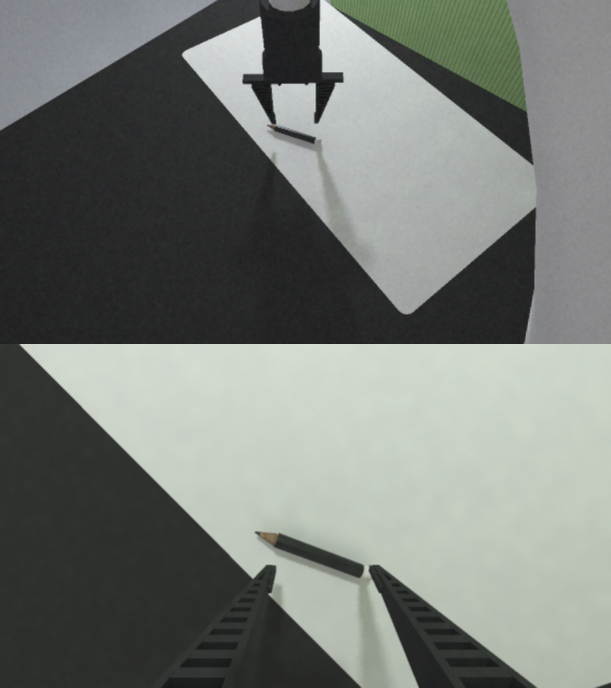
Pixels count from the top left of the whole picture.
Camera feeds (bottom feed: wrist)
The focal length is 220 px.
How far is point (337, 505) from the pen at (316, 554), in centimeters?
It's about 3.6 centimeters.
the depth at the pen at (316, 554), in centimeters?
It's roughly 14.5 centimeters from the lens.
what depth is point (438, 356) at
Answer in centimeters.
Estimated at 11.1 centimeters.
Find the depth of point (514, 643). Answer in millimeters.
Looks like 192 millimeters.
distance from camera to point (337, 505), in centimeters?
Approximately 14.2 centimeters.
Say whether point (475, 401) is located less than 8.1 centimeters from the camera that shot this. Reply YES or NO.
NO
